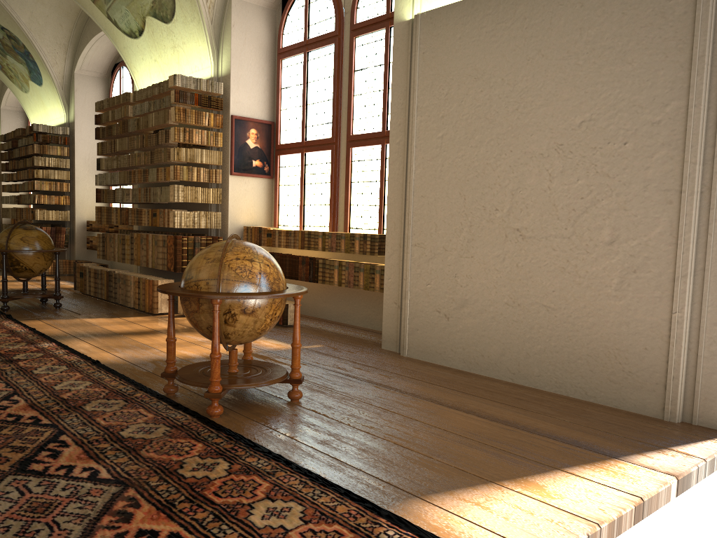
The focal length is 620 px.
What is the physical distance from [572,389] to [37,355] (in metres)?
5.57

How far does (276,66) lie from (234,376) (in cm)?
730

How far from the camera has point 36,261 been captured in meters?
10.1

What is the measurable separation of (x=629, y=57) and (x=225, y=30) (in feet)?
23.6

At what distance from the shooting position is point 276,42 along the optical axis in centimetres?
1091

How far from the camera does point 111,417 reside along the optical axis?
4730 mm

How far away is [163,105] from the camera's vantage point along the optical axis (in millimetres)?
10333

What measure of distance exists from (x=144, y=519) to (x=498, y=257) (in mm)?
4387

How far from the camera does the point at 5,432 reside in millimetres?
4332

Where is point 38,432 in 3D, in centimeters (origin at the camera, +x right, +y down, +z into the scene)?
(-224, 106, 435)

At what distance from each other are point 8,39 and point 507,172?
15.2m

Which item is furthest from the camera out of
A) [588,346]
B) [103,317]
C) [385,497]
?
[103,317]

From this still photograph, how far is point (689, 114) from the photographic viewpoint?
499 cm

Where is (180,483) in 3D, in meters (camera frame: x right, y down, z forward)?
(-1.03, 1.17, 3.60)

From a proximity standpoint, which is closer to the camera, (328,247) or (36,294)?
(328,247)

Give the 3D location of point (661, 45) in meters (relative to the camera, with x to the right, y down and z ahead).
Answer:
(2.51, -1.95, 5.15)

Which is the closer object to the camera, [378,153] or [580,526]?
[580,526]

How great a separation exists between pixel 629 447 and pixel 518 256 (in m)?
2.29

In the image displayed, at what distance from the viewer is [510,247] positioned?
20.7 feet

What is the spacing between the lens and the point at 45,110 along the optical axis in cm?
1739

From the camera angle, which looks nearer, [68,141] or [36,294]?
[36,294]

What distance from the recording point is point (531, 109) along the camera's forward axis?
607cm

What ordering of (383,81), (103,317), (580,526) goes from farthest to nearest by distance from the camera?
(103,317) → (383,81) → (580,526)
